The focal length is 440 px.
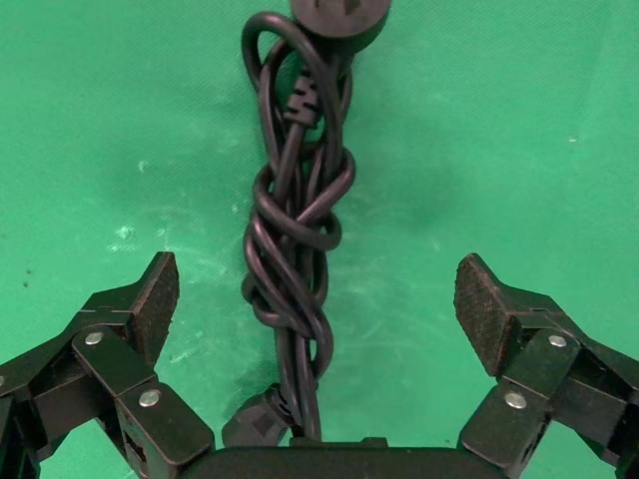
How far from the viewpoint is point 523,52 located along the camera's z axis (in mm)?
195

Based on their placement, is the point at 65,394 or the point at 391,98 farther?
the point at 391,98

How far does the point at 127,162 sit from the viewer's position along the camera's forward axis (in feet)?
0.60

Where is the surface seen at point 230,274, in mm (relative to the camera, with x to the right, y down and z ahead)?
(-42, 16, 198)

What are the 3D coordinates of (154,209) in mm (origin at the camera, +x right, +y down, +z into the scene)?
(-74, -13, 188)

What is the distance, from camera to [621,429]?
102 mm

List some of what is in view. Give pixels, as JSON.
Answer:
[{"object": "knotted power cord", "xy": [296, 240]}]

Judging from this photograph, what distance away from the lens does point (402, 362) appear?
221 mm

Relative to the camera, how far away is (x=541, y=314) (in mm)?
123

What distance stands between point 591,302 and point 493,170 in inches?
3.50

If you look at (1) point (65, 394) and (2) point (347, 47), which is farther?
(2) point (347, 47)

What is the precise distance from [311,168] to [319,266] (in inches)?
1.66

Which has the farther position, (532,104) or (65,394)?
(532,104)

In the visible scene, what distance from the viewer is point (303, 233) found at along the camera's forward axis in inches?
6.17

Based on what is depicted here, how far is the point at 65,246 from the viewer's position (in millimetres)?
189

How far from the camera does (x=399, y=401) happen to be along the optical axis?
0.23 meters

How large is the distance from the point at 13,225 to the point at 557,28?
254mm

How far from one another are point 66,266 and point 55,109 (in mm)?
70
